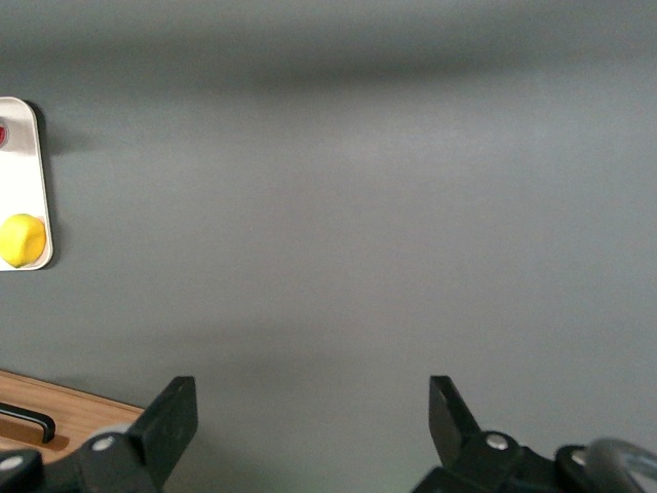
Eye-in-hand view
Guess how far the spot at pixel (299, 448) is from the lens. ~66.9 cm
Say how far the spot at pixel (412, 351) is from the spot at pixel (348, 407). ~13.7 cm
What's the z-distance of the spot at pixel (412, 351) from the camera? ~64.5 cm
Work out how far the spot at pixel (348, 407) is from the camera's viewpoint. ~65.7 cm
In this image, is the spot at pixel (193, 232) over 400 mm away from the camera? yes
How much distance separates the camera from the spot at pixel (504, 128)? ~59.0 cm
